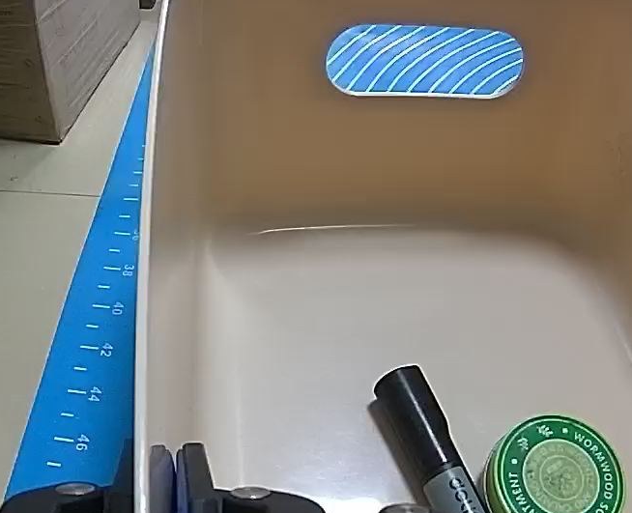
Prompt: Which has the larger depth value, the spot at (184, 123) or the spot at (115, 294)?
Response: The spot at (115, 294).

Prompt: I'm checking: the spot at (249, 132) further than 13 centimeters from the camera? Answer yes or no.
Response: Yes.

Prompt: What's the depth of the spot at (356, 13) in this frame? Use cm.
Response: 25.7 centimeters.

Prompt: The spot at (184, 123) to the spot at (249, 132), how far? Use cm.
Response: 4.9 centimeters.

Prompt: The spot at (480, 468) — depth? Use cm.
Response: 24.1 centimeters.

